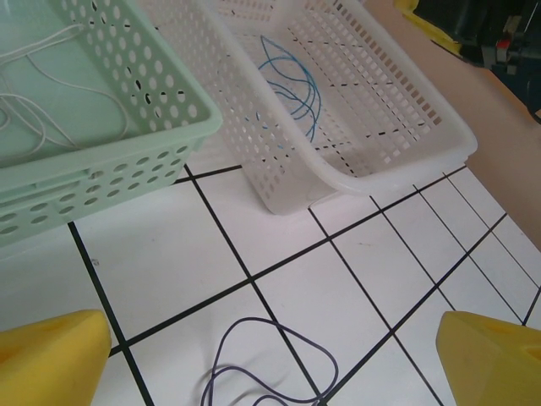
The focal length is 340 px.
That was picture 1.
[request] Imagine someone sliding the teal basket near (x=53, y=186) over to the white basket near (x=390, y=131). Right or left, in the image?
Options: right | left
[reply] right
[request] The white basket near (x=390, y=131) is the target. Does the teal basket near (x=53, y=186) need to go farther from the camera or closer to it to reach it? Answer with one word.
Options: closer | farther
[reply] farther
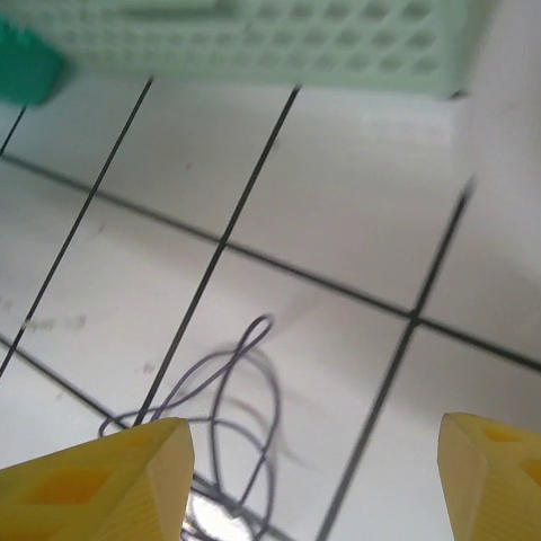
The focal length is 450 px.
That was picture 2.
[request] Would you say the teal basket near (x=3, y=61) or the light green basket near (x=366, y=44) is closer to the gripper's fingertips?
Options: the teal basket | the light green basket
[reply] the light green basket
